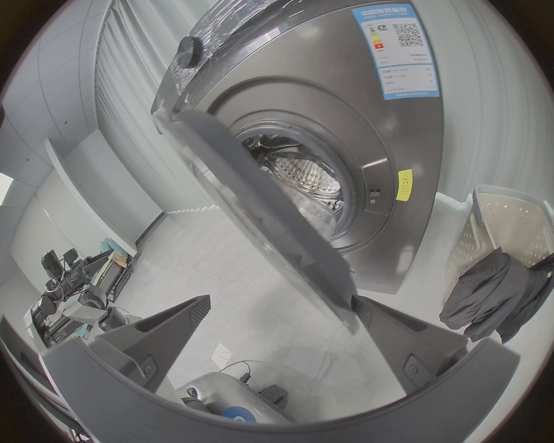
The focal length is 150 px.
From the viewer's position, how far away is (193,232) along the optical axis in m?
1.59

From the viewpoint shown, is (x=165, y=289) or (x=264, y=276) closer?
(x=264, y=276)

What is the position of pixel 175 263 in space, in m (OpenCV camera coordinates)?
(-1.010, 0.422, 1.294)

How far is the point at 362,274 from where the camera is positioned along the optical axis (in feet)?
1.36

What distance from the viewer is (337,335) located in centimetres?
43.5

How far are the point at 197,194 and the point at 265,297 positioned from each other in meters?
1.58

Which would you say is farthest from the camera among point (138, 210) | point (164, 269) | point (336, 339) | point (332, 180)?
point (138, 210)

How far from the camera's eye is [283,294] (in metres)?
0.65

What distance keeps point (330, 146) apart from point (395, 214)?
0.525 ft

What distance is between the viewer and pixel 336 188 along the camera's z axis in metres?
0.60

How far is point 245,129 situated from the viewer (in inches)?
9.49

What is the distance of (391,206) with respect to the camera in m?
0.21

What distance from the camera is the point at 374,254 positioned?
0.32 metres

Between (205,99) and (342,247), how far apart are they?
0.44 metres

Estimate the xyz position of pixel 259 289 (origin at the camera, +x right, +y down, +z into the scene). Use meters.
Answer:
(-0.089, 0.348, 0.725)

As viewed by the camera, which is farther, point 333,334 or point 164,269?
point 164,269

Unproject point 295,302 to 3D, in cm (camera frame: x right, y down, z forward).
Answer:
(8.2, 35.0, 60.0)

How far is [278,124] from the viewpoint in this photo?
209 millimetres

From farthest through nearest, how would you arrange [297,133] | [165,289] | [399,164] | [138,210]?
1. [138,210]
2. [165,289]
3. [297,133]
4. [399,164]

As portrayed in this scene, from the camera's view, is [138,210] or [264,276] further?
[138,210]

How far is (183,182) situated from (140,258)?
165.0 cm

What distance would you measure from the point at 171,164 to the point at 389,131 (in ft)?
6.57

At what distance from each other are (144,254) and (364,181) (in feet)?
10.02
